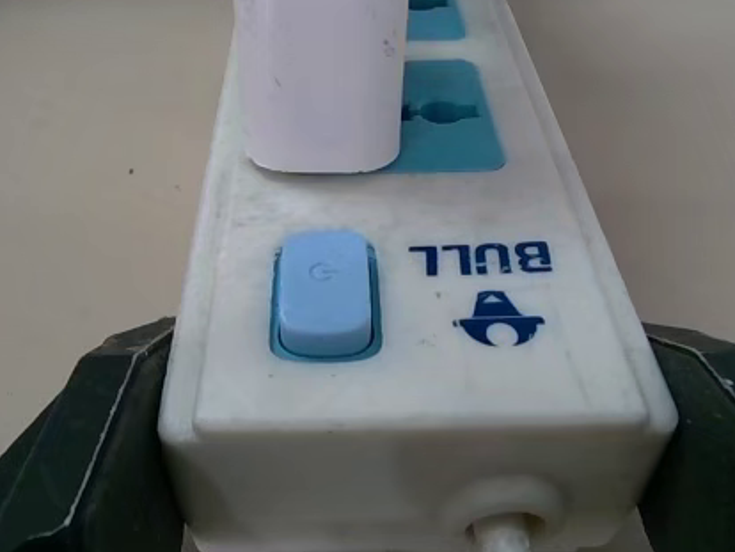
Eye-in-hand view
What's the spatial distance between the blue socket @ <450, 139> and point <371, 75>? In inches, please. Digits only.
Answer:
0.8
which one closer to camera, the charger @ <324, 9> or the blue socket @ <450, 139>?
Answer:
charger
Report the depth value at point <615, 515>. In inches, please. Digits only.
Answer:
3.3
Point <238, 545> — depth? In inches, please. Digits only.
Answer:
3.3
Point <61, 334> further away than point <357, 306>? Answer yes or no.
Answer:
Yes.
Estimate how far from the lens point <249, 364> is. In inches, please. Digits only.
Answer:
3.0
